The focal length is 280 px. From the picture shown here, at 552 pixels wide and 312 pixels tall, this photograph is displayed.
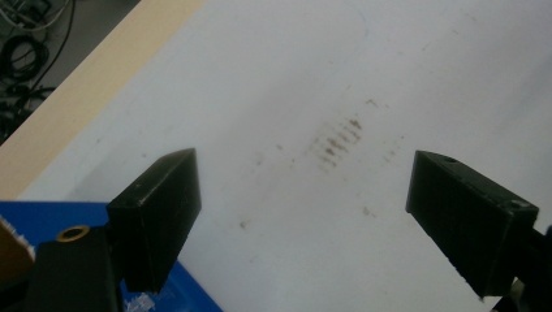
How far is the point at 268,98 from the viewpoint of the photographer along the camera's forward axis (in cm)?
35.6

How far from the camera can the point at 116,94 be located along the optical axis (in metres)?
0.379

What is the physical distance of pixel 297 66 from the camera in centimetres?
35.9

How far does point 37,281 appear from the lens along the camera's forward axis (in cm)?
5.2

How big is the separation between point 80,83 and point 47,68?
4.278 feet

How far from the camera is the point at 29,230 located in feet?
0.667

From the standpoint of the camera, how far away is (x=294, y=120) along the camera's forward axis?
0.348 metres

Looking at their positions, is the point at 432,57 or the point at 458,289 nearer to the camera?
the point at 458,289

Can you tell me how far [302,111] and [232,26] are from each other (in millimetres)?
152

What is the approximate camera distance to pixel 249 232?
0.333 meters

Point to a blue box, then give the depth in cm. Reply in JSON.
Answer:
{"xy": [65, 215], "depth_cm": 24.5}

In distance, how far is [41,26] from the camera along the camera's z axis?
54.68 inches

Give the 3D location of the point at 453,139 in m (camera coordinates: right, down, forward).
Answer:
(0.206, -0.019, 0.326)

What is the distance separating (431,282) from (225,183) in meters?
0.256

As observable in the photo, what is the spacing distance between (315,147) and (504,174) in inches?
8.38

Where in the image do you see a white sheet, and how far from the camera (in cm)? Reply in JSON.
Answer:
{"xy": [274, 78], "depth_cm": 36.0}

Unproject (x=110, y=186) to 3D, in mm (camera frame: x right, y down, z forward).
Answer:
(-213, 39, 360)

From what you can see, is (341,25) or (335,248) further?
(341,25)
